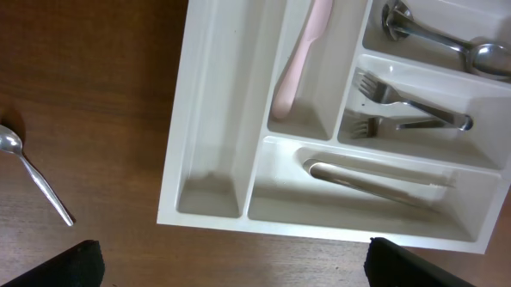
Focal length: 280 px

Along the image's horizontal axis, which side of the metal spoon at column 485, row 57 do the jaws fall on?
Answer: left
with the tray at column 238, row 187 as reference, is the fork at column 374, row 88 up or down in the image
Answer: up
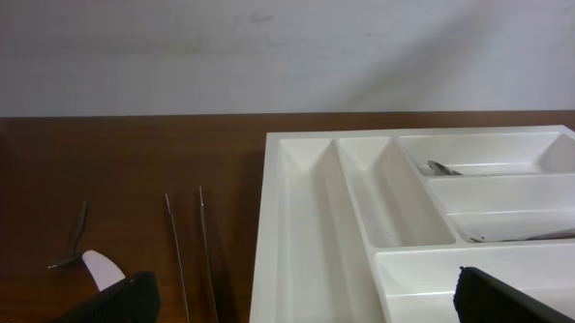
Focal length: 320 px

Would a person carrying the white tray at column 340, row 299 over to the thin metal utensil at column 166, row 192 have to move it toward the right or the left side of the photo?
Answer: left
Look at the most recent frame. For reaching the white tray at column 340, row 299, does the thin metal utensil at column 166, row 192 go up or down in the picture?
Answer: down
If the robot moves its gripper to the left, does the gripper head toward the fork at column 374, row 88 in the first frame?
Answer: no
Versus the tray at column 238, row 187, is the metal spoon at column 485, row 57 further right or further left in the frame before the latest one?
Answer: right
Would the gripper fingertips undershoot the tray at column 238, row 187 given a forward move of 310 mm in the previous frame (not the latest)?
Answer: no
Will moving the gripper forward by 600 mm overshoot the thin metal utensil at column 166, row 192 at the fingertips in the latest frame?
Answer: yes
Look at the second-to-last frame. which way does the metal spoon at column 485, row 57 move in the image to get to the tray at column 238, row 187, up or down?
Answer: down
